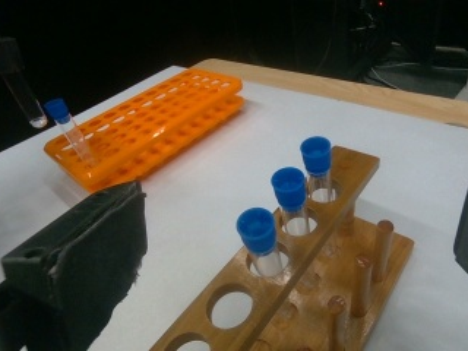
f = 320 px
> Any idea how wide the blue-capped test tube at (255, 221) is?
0.5 inches
> distance from camera to the blue-capped test tube at (255, 221)?
5.5 inches
